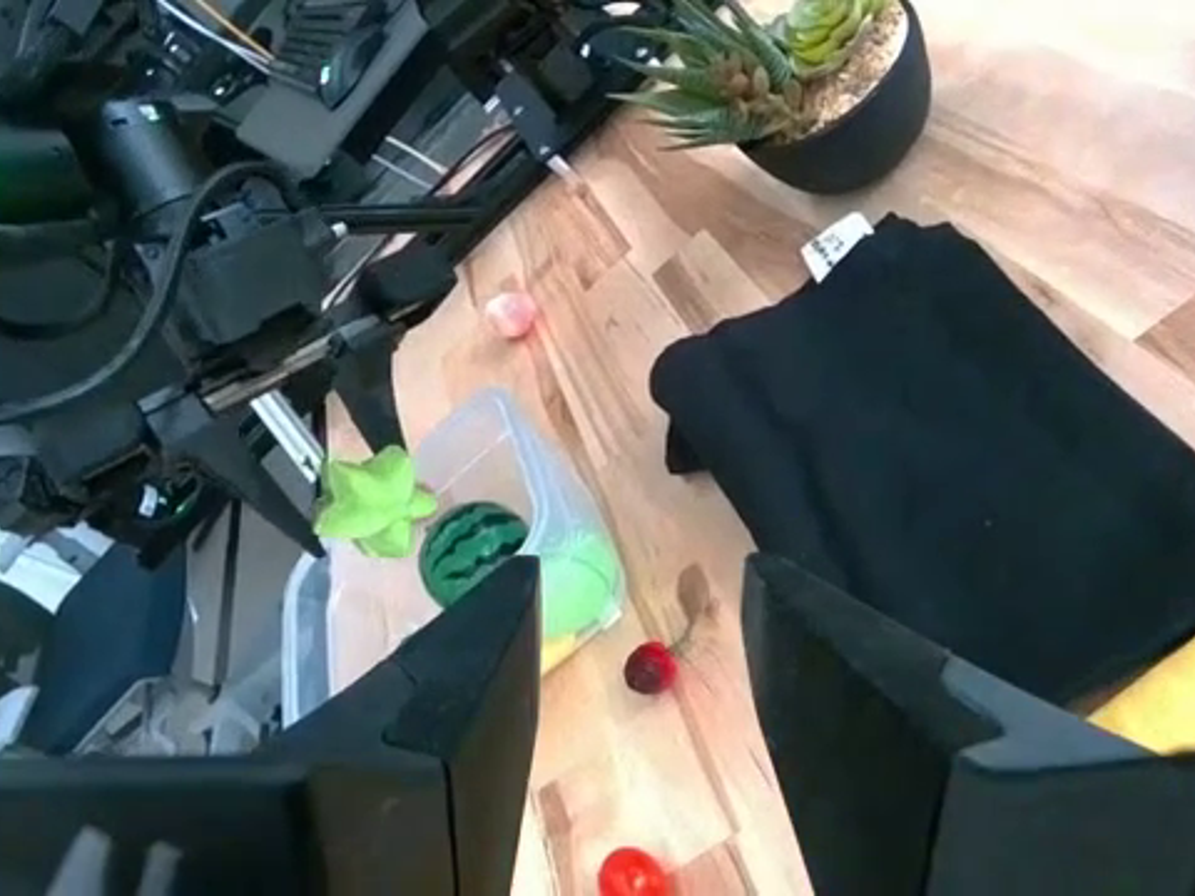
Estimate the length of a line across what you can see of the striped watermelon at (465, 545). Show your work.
Physical size ≈ 5.5 cm
Endpoints: (424, 579), (509, 510)
Apparent size = √((509 − 424)² + (579 − 510)²) = 109 px
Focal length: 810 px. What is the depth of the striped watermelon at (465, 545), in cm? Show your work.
Depth = focal length × physical size / apparent size = 810 × 5.5 / 109 = 40.9 cm
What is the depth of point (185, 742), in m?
1.72
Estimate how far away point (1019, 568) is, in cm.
27.1
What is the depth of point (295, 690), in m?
0.39
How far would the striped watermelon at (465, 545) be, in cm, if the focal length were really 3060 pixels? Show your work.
Depth = focal length × physical size / apparent size = 3060 × 5.5 / 109 = 154.4 cm
